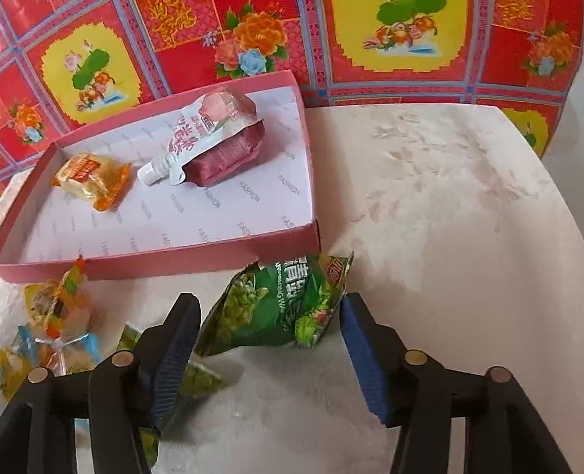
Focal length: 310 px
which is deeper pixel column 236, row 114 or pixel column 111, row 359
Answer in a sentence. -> I'd go with pixel column 236, row 114.
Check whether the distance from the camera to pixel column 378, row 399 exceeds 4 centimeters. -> yes
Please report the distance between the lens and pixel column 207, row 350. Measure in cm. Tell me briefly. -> Somewhere near 11.5 centimeters.
